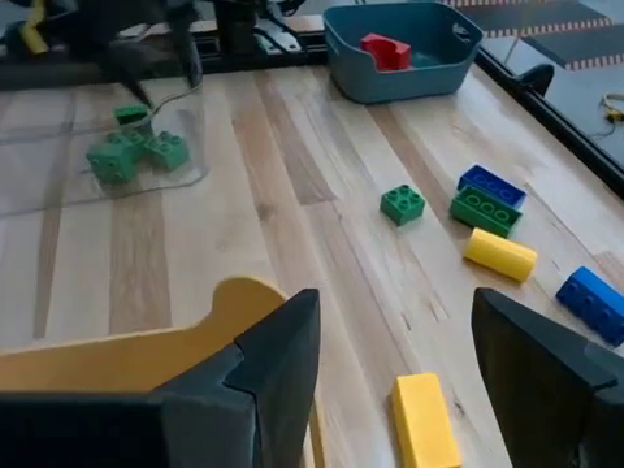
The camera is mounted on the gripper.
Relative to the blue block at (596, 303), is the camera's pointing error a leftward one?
Yes.
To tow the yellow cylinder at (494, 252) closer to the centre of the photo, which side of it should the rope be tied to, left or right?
Left.
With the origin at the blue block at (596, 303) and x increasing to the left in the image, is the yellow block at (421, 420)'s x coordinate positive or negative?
Positive.
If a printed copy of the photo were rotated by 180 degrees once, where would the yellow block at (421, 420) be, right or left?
Left.
